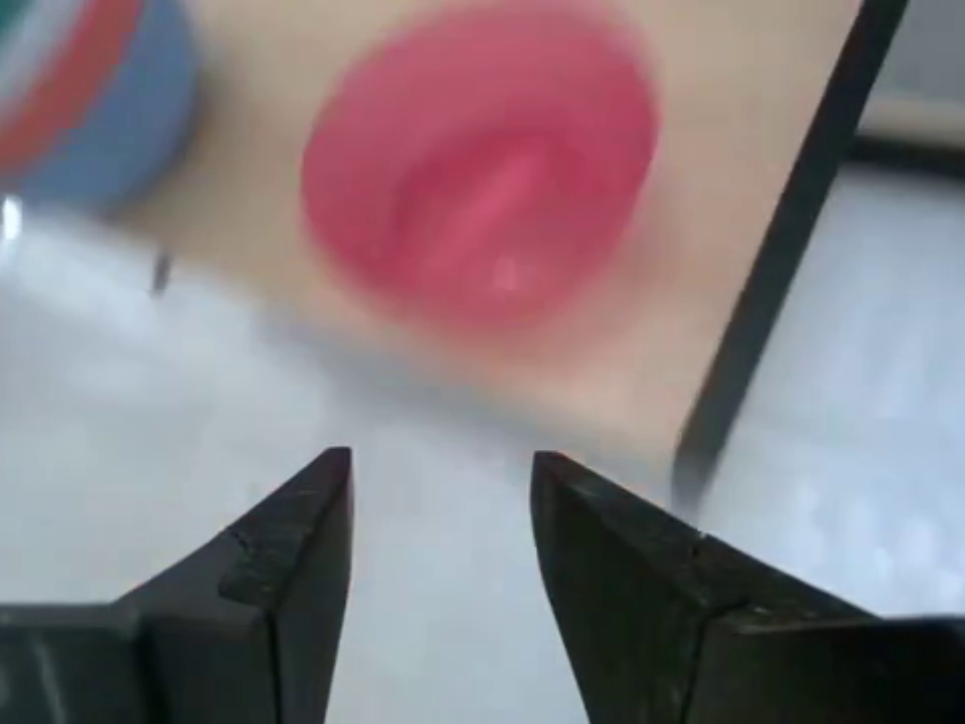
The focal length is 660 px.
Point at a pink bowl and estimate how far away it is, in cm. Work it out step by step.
Position in the image: (481, 182)
Edge pixels: (363, 62), (616, 248)
Apparent size = √((616 - 363)² + (248 - 62)²) = 314 px
Actual size ≈ 11.1 cm
Distance = focal length × actual size / apparent size = 660 × 11.1 / 314 = 23.3 cm
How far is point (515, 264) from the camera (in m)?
0.234
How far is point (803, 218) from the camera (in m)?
0.189
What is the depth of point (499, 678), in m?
0.344
